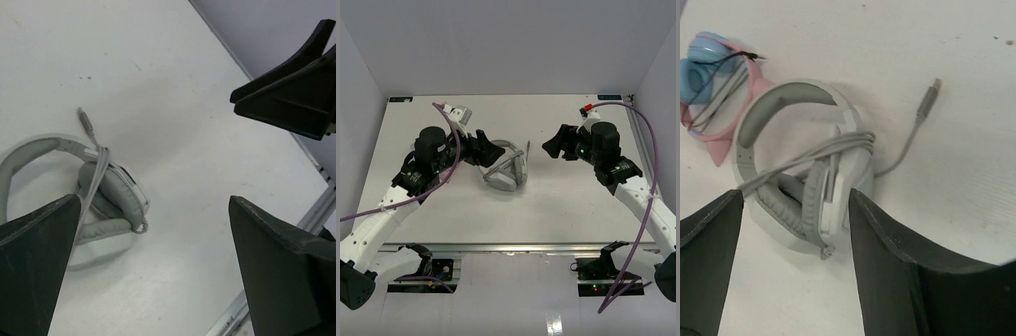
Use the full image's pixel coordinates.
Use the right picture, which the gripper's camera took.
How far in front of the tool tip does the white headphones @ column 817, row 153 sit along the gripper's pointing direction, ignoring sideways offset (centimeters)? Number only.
13.1
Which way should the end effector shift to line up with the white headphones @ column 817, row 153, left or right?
right
